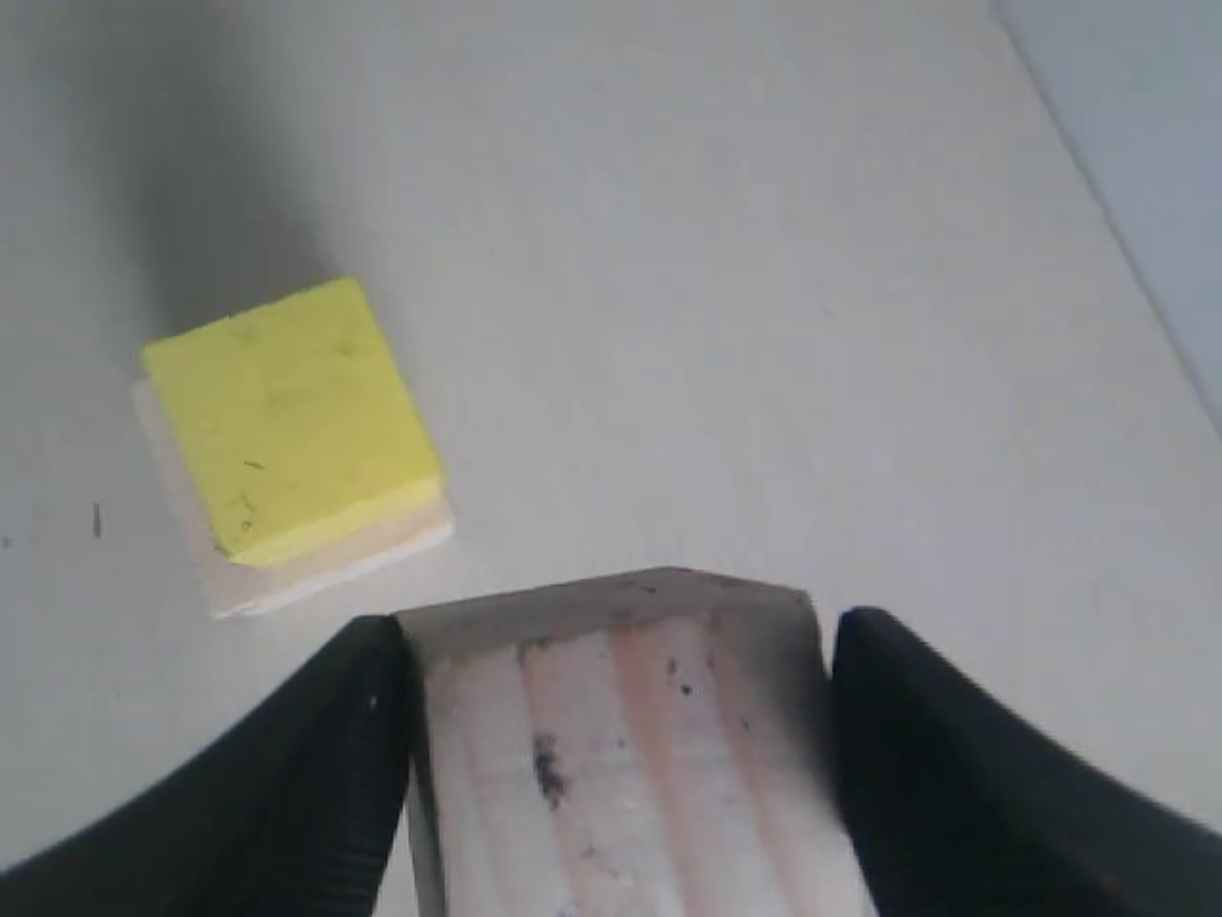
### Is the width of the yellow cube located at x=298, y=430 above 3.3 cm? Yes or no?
yes

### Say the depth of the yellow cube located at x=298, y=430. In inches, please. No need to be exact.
The depth is 10 in.

